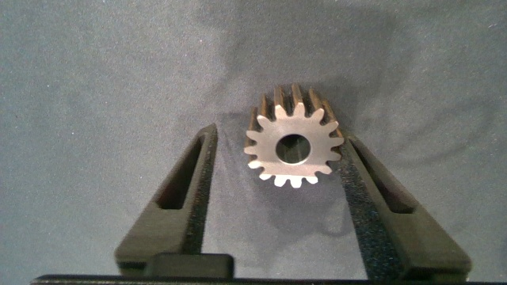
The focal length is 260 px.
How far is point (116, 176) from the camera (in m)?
0.157
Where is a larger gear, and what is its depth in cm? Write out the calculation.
Position in the image: (277, 146)
Opposite edges: (249, 128), (339, 145)
Size in pixels = sqrt((339 - 249)^2 + (145 - 128)^2) = 92 px
Physical size ≈ 4.0 cm
Distance from the camera = focal length * physical size / size in pixels = 260 * 4.0 / 92 = 11.3 cm
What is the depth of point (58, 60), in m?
0.121
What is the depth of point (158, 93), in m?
0.127
